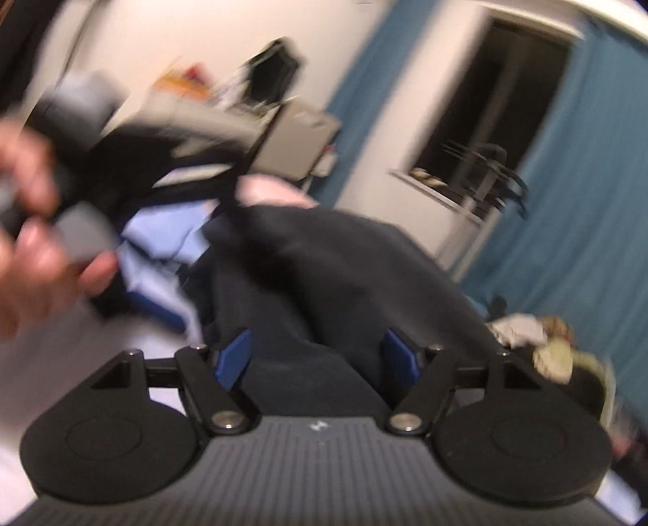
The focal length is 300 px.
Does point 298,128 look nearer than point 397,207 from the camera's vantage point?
Yes

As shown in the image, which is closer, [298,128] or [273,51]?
[298,128]

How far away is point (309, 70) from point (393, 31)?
716 mm

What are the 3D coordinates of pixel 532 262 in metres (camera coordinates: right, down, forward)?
(1.018, -0.003, 1.190)

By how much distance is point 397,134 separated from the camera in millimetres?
1778

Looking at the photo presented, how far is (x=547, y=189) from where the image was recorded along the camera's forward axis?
1113 mm

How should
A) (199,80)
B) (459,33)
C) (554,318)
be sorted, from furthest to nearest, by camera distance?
1. (459,33)
2. (199,80)
3. (554,318)

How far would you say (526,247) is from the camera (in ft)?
3.95

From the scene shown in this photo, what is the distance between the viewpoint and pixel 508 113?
137.1cm

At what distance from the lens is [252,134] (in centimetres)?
142.3

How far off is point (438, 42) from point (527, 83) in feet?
2.23

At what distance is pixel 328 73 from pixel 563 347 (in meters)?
2.12

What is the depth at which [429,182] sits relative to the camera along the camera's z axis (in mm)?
1700

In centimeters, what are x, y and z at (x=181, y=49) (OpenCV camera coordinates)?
(-73.3, -113.0, 118.2)

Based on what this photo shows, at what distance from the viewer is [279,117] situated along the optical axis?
3.734ft

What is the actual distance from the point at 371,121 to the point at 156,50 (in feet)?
4.59

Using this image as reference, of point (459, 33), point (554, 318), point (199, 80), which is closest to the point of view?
point (554, 318)

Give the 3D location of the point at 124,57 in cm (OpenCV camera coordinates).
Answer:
(-98.5, -103.6, 101.4)

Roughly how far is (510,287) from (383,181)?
3.306 feet

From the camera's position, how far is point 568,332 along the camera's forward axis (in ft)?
3.22

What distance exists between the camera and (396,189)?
1.78m

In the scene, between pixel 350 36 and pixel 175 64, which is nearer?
pixel 175 64

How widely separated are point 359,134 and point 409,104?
39.9 centimetres
